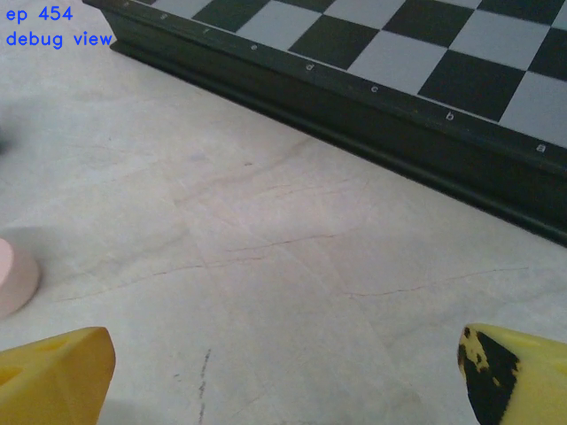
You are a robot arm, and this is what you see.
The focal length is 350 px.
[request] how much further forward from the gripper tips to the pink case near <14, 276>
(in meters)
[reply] 0.072 metres
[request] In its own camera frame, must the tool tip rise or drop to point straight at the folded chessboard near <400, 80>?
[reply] Up
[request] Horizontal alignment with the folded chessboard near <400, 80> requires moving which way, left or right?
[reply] Right
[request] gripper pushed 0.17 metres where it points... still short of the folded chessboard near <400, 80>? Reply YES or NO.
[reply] NO
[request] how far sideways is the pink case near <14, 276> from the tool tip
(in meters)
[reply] 0.134 metres left
